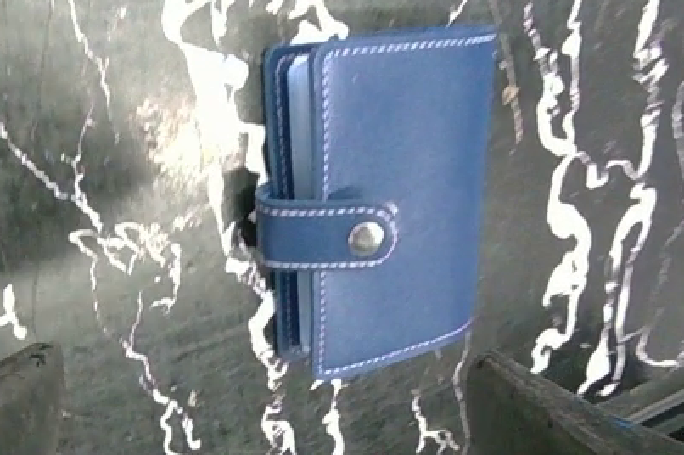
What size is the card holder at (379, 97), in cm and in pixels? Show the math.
Physical size ≈ 10.6 cm
Opposite edges: (363, 373), (381, 34)
Size in the image = √((381 − 363)² + (373 − 34)²) = 339 px
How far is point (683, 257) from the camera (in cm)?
34.7
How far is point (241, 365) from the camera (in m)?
0.247
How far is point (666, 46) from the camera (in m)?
0.291
